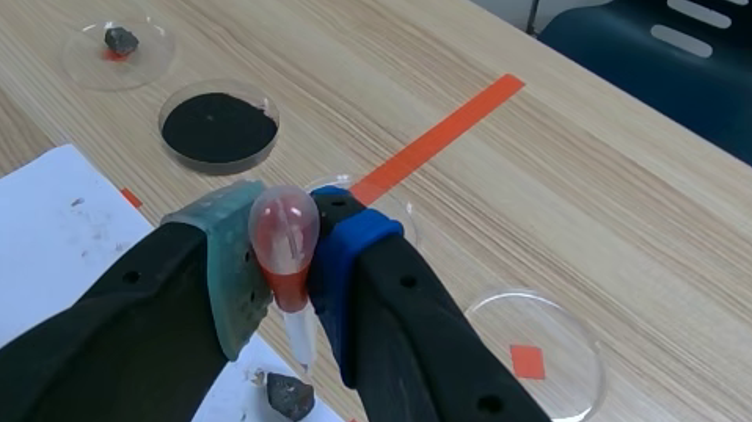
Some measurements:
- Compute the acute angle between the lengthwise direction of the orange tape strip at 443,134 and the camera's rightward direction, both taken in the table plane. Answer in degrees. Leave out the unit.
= 47
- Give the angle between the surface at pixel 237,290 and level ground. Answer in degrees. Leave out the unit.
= 77
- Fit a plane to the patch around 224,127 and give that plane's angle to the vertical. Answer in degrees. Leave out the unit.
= 85
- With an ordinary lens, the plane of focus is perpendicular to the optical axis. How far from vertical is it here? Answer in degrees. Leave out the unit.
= 53
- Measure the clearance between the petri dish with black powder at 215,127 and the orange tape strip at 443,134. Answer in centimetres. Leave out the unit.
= 6.5
